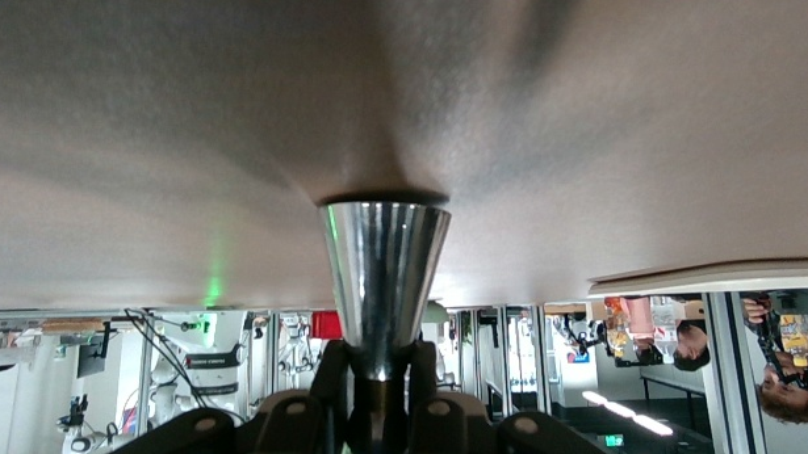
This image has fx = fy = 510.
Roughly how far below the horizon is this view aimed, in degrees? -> 10
